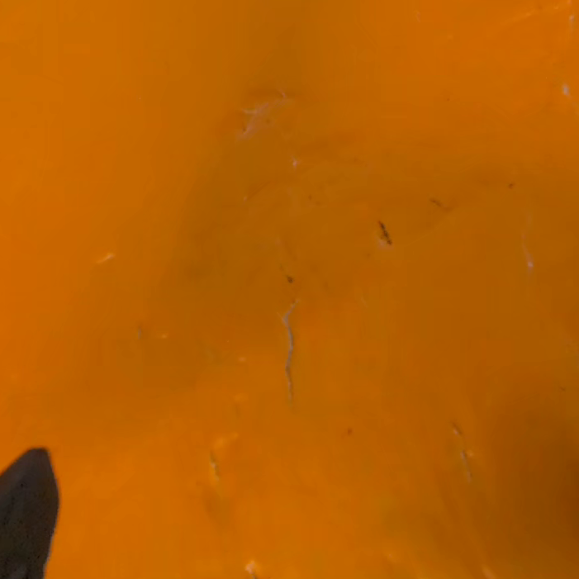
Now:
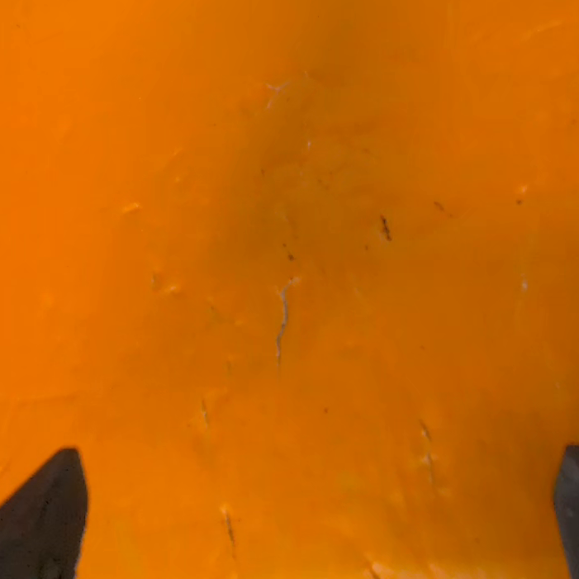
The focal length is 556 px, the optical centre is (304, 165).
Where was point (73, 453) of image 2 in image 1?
moved
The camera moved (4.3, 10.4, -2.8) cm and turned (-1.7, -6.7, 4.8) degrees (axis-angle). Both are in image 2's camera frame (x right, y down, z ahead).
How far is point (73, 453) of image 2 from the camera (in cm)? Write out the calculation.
Same point in image 1: it moved, so can't triangulate
Depth ≈ 9.3 cm
